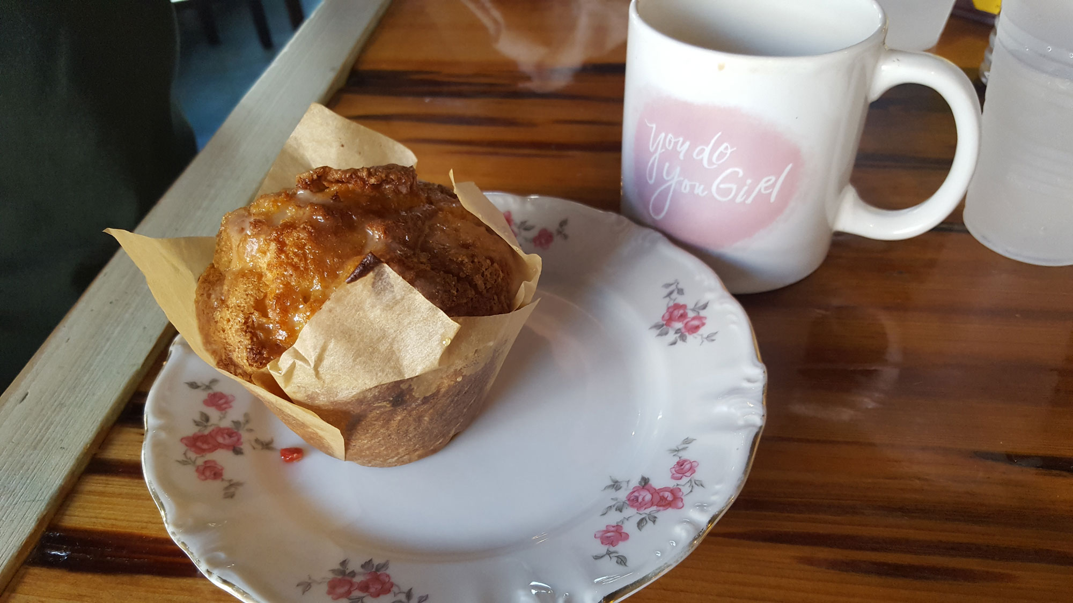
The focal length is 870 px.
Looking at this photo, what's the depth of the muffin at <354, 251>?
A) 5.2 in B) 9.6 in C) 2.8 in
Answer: B)
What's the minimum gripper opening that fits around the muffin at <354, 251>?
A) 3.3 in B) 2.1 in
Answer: A)
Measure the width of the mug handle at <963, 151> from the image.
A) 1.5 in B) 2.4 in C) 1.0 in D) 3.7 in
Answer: A)
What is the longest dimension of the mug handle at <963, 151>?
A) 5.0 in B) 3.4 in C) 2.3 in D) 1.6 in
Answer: C)
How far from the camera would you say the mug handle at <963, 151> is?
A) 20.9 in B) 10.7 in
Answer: B)
